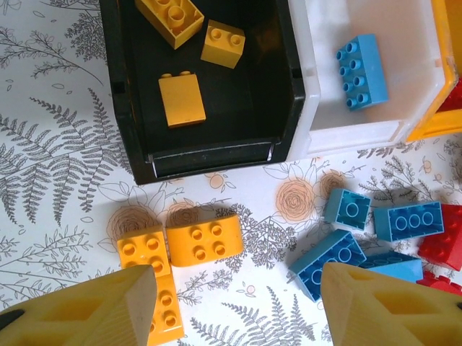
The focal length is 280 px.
Query: With respect to the white bin at (404, 43), what is the relative position of the black bin at (131, 108) along the camera's left/right, up/down and forward/back axes?
Result: Left: 8.1 inches, down: 2.9 inches and back: 2.9 inches
Query: Is the claw currently positioned right of the blue lego at (361, 71)? Reply YES or NO.
Result: NO
Query: If the robot picked up the blue lego at (361, 71) and set it down at the black bin at (131, 108), would the object move farther from the camera or closer to the camera?
Result: Closer
